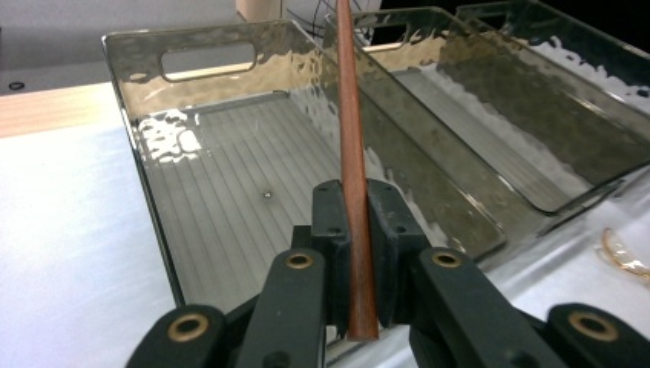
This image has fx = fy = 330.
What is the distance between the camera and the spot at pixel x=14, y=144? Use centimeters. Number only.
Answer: 25.3
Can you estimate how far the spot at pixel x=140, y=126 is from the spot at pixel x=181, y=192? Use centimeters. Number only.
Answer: 8.7
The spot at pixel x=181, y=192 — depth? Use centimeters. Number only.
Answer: 24.7
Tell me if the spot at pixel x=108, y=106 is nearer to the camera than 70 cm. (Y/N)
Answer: Y
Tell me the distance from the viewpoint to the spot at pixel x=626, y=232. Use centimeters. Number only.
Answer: 29.1
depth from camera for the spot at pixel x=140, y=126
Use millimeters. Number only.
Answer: 287
